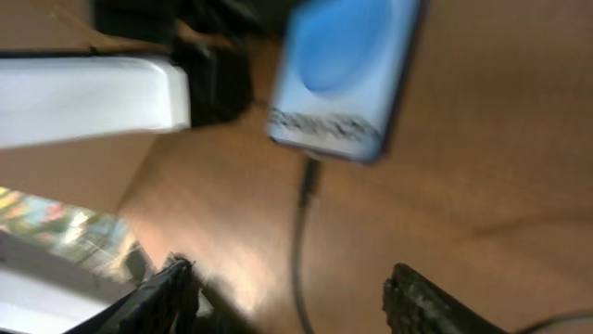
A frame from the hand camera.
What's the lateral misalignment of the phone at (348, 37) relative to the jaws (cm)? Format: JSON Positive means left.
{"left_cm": -2.5}

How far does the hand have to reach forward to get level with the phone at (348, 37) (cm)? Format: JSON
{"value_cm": 7.6}

